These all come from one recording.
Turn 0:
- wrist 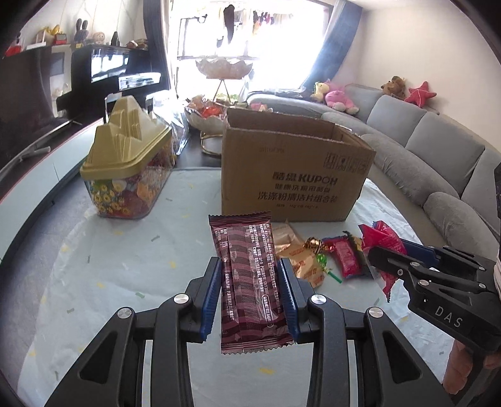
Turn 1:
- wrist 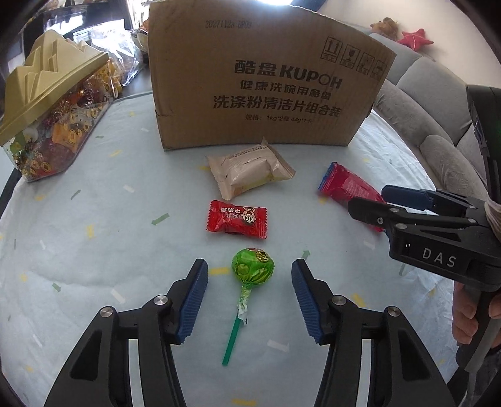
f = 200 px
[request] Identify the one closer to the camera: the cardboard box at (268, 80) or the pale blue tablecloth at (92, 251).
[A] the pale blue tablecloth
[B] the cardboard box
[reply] [A]
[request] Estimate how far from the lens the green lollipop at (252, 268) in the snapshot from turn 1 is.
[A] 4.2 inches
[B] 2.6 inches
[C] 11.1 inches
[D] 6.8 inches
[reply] [A]
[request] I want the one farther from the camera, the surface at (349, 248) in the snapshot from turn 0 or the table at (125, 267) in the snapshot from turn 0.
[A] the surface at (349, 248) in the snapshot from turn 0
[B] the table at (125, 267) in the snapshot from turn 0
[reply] [A]
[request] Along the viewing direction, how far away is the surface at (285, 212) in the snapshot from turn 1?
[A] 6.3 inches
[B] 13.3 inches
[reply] [A]
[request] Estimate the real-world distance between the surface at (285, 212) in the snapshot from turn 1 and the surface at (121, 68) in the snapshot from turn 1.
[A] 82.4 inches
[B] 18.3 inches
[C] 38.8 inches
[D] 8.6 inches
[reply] [B]
